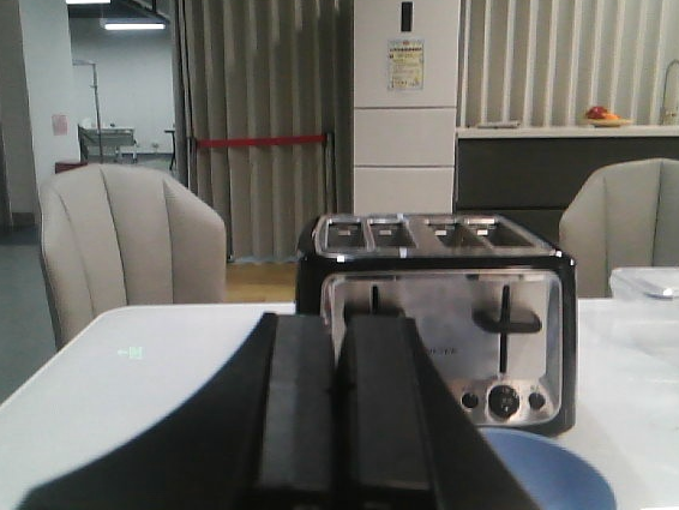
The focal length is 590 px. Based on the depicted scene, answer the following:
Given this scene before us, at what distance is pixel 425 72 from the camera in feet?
10.97

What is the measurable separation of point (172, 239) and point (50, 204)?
0.34 metres

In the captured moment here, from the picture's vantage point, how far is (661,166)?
1703 millimetres

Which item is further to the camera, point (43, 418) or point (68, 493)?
point (43, 418)

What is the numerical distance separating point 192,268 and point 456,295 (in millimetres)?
1254

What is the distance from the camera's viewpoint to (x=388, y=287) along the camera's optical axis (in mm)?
516

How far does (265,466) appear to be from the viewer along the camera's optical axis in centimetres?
7.7

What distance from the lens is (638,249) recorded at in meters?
1.71

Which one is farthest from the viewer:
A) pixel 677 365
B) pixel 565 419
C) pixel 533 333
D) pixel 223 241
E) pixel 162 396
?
pixel 223 241

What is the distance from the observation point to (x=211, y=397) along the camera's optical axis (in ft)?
0.28

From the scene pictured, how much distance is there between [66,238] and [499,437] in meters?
1.22

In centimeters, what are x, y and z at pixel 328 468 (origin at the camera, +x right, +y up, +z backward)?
(-0.1, -2.7, -7.7)

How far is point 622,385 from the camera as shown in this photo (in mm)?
670

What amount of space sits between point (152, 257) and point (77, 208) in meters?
0.25

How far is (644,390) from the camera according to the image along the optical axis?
65.6 centimetres

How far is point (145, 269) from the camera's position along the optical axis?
161.0 centimetres

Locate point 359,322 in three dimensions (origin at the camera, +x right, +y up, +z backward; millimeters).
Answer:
(4, -13, -113)

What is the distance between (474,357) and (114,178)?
1299 mm

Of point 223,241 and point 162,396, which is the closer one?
point 162,396

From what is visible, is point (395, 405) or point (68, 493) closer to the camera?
point (68, 493)

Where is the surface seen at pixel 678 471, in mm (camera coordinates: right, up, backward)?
(287, -182, -512)

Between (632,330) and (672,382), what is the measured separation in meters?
0.15

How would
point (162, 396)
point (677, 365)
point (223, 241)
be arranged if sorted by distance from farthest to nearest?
point (223, 241), point (677, 365), point (162, 396)
